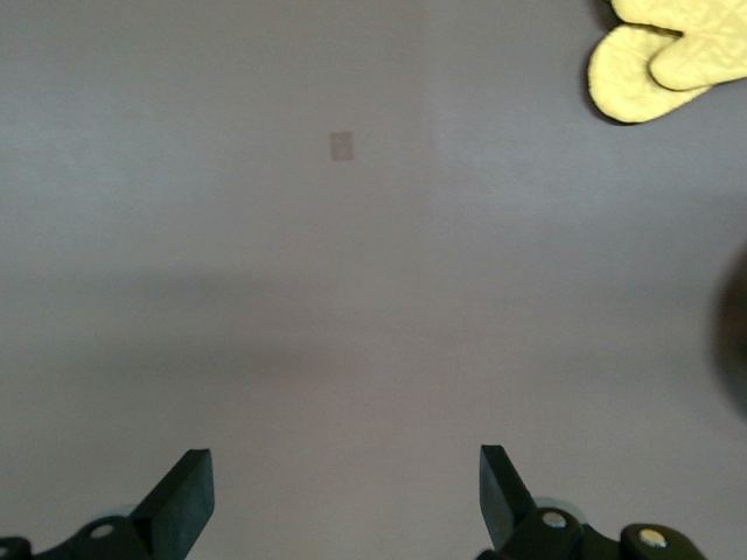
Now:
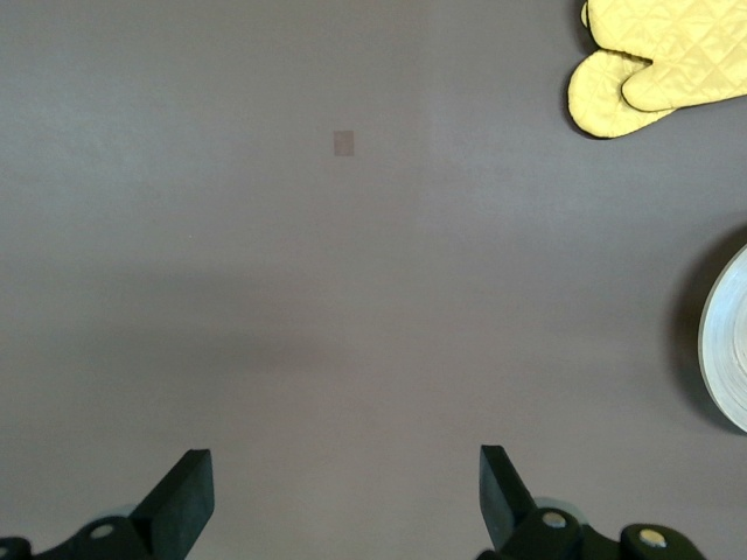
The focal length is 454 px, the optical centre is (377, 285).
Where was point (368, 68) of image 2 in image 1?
[364, 61]
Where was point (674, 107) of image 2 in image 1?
[710, 84]
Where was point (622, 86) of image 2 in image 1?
[650, 64]
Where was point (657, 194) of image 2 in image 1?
[693, 182]
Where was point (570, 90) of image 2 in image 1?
[590, 72]
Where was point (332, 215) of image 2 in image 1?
[333, 226]
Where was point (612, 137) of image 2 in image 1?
[641, 121]
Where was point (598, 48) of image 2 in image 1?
[620, 22]
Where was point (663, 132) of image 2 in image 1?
[697, 113]
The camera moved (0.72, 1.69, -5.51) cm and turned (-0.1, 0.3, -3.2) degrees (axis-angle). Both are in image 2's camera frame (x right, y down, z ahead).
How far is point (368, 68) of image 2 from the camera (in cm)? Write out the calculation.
Match in image 1: (364, 61)
Lens distortion: small
Corrected for the turn = (364, 61) rotated by (0.1, -0.3, 3.2) degrees = (374, 60)
Disparity in y = 60 - 68 = -8 px, too small to triangulate
Depth ≈ 52.9 cm
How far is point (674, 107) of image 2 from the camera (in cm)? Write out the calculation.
Match in image 1: (710, 84)
Lens distortion: small
Corrected for the turn = (710, 84) rotated by (0.1, -0.3, 3.2) degrees = (717, 103)
Disparity in x = 717 - 674 = 43 px
Pixels from centre = 717 - 377 = 340 px
Depth = (focal length · move right - pixels from centre · move ahead) / disparity = (454 · 0.72 - 340 · (-5.51)) / 43 = (326.88 - (-1873.4)) / 43 = 2200.28 / 43 = 51.2 cm
